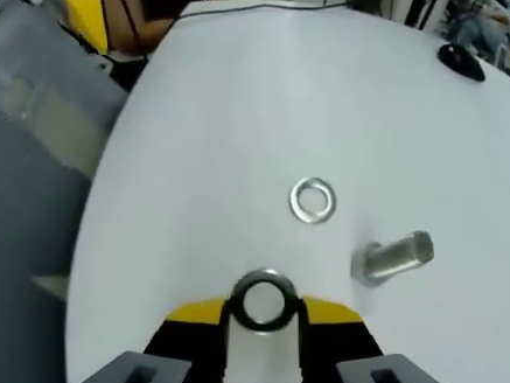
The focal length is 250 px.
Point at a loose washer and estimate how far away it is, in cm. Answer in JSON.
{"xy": [313, 200], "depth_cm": 18.3}
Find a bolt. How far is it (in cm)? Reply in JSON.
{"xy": [395, 257], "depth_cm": 11.5}
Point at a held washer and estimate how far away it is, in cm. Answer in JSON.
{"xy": [264, 301], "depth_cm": 15.4}
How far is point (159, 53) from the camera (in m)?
0.266
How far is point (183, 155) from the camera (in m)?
0.200
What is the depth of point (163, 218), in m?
0.178
